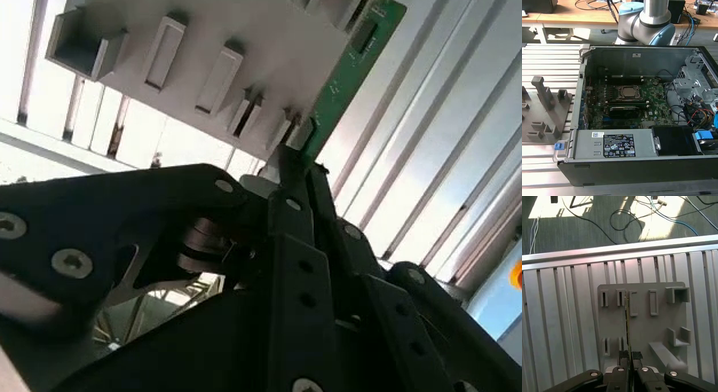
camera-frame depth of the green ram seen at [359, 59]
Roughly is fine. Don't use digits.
sixteen centimetres
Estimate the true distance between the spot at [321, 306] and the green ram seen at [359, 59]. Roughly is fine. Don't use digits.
ten centimetres
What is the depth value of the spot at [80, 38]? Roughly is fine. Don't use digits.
thirty-five centimetres
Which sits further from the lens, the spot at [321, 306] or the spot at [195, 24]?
the spot at [195, 24]
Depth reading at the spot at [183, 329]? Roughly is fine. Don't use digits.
eight centimetres
